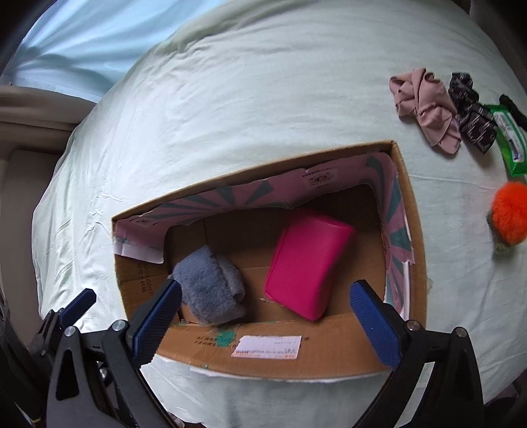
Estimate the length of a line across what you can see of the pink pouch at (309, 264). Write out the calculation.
Real size ≈ 6.0 cm
Opposite edges: (274, 251), (333, 274)
Size in the image = √((333 - 274)² + (274 - 251)²) = 63 px
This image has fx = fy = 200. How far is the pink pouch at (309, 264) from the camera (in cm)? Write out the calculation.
Distance from the camera = focal length · real size / size in the image = 200 · 6.0 / 63 = 19.0 cm
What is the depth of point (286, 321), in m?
0.205
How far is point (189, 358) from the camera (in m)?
0.163
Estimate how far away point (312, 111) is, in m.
0.215
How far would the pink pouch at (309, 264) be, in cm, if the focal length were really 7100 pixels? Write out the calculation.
Distance from the camera = focal length · real size / size in the image = 7100 · 6.0 / 63 = 676.2 cm
